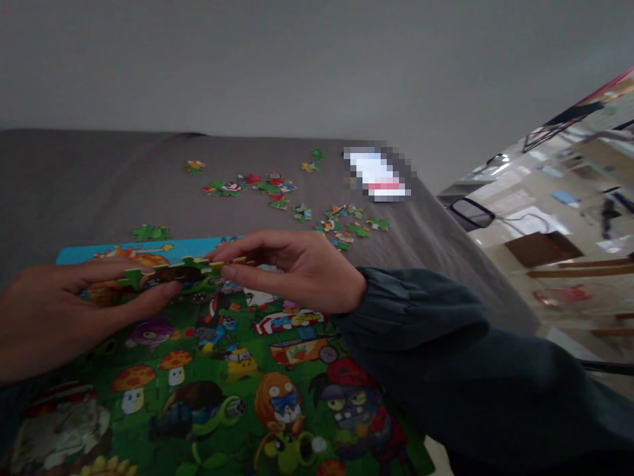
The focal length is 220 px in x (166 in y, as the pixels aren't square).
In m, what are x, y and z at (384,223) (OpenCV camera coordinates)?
(0.101, -0.030, 0.361)

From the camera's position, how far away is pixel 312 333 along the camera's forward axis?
22.2 cm

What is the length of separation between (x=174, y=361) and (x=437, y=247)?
14.99 inches

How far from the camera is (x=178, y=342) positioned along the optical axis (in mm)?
173

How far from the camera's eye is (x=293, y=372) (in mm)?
195

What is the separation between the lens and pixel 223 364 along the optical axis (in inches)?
7.00

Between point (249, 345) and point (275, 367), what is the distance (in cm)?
3.3

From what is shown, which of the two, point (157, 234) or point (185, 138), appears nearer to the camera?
point (157, 234)

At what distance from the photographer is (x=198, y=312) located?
0.192 metres

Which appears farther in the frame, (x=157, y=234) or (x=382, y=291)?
(x=157, y=234)

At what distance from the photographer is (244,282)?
14.9 centimetres

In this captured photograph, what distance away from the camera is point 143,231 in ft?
0.725

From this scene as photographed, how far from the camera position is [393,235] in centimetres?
35.4

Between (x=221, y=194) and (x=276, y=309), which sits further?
(x=221, y=194)

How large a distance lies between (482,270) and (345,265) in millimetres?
298

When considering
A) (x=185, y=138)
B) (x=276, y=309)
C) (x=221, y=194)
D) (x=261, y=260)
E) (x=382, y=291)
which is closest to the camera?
(x=382, y=291)

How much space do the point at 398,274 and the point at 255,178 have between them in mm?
265

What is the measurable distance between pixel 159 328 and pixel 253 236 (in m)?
0.148

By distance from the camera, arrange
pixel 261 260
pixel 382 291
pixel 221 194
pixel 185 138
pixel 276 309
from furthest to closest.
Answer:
pixel 185 138
pixel 221 194
pixel 276 309
pixel 261 260
pixel 382 291

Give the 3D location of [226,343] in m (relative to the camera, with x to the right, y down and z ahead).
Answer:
(-0.084, 0.131, 0.187)

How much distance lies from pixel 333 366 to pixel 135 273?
0.207 meters

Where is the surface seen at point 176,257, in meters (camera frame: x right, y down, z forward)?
(-0.154, 0.029, 0.213)

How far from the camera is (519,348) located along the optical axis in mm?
205
